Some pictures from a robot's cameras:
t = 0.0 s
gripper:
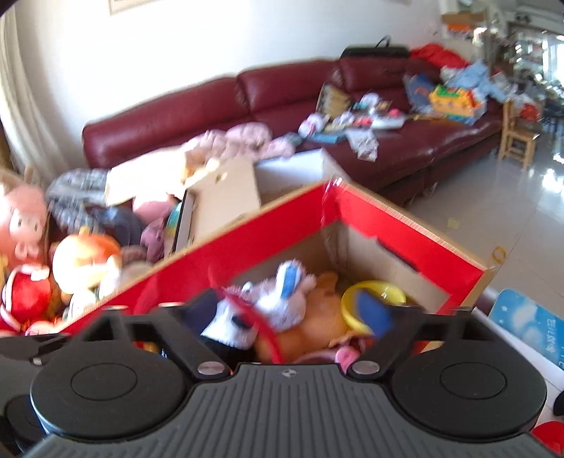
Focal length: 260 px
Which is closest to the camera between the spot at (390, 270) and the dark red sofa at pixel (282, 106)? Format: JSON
{"answer": "spot at (390, 270)"}

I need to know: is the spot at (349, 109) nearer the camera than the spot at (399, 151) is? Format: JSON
{"answer": false}

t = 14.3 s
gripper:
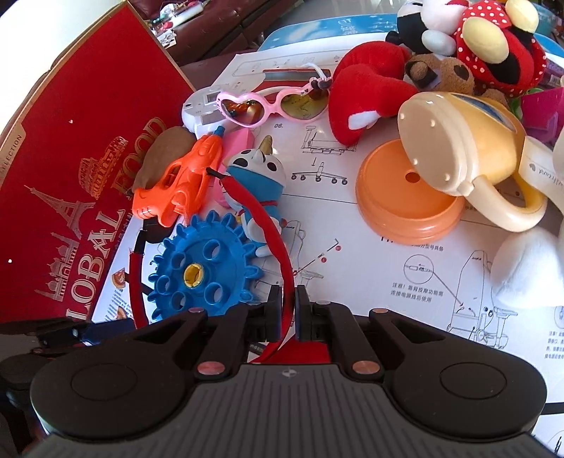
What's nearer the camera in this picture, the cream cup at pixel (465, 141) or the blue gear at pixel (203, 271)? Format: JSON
{"answer": "cream cup"}

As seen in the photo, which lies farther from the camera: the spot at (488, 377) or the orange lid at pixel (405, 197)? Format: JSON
{"answer": "orange lid at pixel (405, 197)"}

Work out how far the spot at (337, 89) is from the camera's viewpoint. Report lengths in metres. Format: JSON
{"answer_m": 0.19}

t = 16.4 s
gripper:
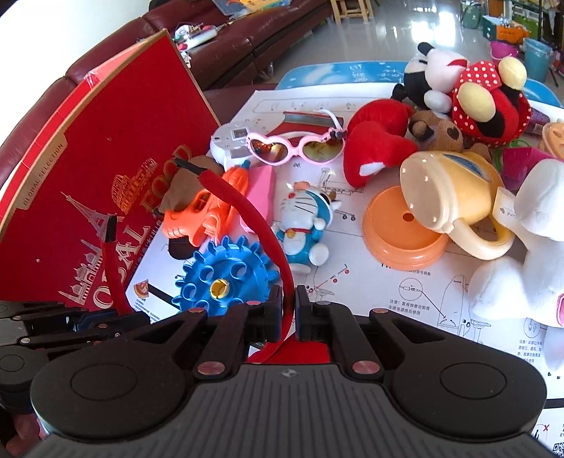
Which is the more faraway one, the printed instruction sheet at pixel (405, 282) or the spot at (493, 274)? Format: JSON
{"answer": "printed instruction sheet at pixel (405, 282)"}

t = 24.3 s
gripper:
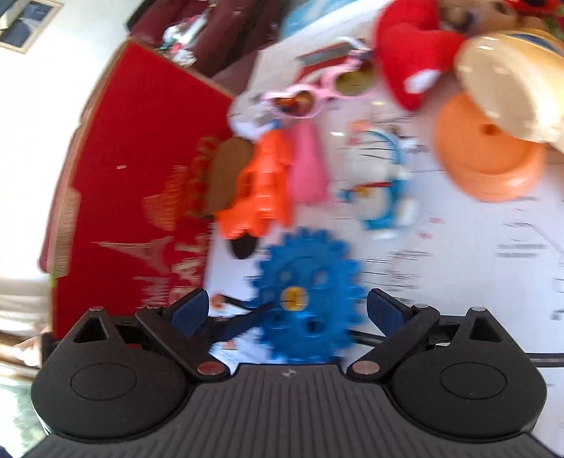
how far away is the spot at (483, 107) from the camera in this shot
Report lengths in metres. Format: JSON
{"answer_m": 0.11}

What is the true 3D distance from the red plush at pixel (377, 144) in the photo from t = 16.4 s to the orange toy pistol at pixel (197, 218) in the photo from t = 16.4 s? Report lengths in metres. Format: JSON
{"answer_m": 0.21}

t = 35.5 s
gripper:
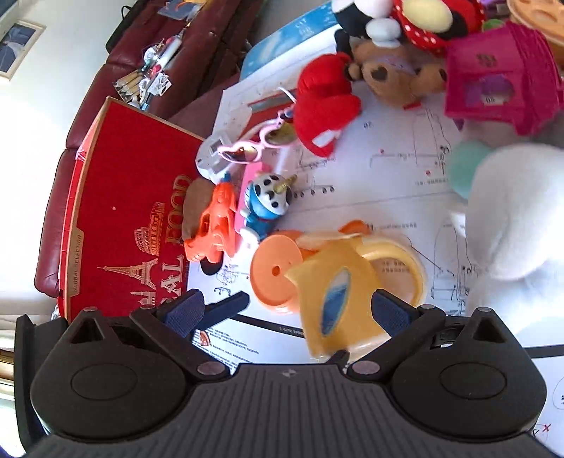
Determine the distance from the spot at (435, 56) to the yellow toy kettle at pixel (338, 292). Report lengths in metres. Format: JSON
{"answer_m": 0.24}

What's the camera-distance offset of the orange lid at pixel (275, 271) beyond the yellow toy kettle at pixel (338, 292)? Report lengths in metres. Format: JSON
{"answer_m": 0.09}

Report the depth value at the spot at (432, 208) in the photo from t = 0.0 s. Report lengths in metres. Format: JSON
{"answer_m": 1.47}

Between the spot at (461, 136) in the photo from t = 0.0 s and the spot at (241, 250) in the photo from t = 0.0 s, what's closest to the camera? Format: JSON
{"answer": "spot at (241, 250) in the photo from t = 0.0 s"}

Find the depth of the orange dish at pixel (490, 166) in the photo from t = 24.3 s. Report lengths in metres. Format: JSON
{"answer_m": 0.13}

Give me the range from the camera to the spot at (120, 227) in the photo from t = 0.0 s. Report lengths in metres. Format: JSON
{"answer_m": 0.74}

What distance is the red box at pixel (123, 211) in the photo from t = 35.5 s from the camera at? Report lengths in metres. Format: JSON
{"answer_m": 0.33}

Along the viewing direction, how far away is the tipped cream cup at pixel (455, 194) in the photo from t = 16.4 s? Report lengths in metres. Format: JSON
{"answer_m": 0.16}

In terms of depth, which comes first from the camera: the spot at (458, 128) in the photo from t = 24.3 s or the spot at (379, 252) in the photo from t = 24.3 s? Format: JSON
{"answer": "spot at (458, 128) in the photo from t = 24.3 s"}

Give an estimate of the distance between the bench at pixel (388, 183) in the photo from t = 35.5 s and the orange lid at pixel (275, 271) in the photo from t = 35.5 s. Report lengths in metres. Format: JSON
{"answer_m": 0.14}

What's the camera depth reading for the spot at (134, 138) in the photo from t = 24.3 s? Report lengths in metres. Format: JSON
{"answer_m": 0.26}

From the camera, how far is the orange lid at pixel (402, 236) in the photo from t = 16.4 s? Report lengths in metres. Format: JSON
{"answer_m": 0.22}

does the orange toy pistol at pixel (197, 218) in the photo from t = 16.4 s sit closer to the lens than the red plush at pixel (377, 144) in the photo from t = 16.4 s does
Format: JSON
{"answer": false}

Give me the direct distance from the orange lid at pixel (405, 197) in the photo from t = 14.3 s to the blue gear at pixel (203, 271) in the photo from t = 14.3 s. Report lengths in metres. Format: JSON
{"answer_m": 0.17}

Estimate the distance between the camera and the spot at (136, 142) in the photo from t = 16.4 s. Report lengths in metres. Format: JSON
{"answer_m": 0.29}

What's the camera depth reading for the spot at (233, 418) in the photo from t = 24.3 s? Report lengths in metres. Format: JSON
{"answer_m": 0.04}

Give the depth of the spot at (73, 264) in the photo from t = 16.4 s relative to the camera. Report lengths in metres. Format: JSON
{"answer_m": 0.24}

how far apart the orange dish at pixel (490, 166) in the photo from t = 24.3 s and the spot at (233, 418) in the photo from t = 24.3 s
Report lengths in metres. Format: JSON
{"answer_m": 0.18}

